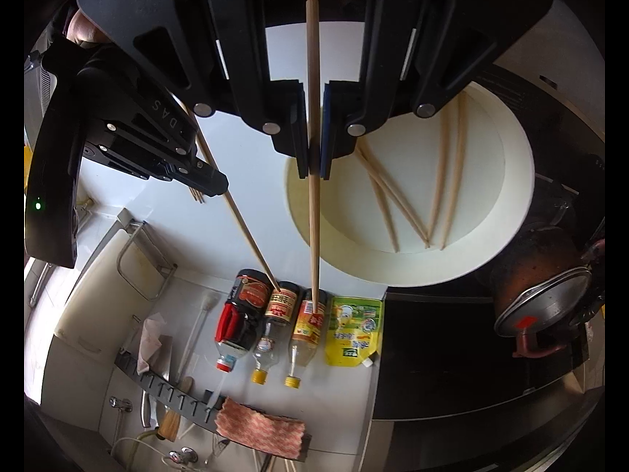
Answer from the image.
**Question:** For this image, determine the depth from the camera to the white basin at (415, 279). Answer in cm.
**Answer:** 31.0

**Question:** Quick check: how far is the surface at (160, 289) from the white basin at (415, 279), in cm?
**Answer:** 73.0

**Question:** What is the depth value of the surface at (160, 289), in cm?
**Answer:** 58.5

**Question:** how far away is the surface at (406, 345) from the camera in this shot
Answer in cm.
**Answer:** 40.6

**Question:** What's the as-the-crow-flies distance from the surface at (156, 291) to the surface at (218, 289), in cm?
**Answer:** 22.8

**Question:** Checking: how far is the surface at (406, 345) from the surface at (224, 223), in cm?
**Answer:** 46.7

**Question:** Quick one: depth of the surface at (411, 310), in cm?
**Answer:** 46.4

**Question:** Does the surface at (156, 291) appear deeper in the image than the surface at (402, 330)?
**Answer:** Yes.

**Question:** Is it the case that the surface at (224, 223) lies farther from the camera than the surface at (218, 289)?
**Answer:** No.

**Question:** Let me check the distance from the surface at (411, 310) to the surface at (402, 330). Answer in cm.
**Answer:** 5.5

